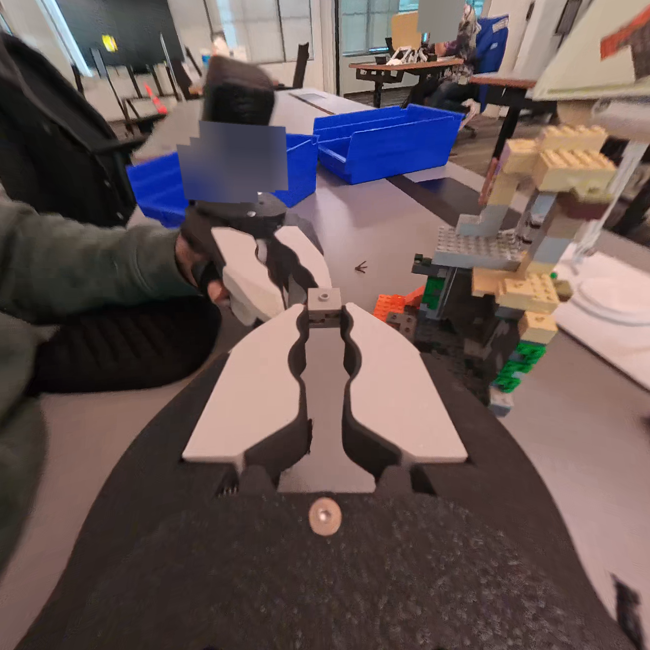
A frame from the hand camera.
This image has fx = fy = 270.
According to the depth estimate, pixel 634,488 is 18 cm from the camera.
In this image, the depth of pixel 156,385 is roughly 26 cm.
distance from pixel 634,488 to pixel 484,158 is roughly 369 cm
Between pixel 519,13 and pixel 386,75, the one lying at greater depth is pixel 519,13.
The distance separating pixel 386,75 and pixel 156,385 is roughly 377 cm.
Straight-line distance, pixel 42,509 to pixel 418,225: 55 cm.
